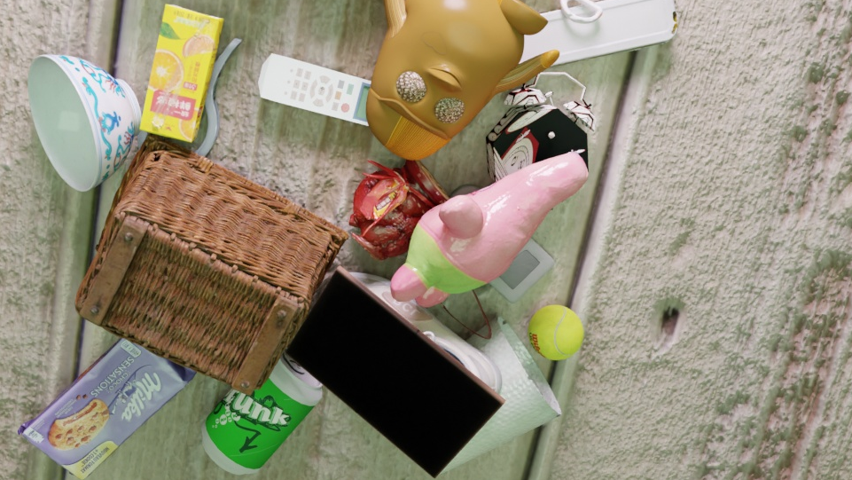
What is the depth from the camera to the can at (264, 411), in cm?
95.3
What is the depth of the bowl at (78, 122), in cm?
85.9
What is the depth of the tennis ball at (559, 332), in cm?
97.1
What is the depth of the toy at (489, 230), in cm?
85.1
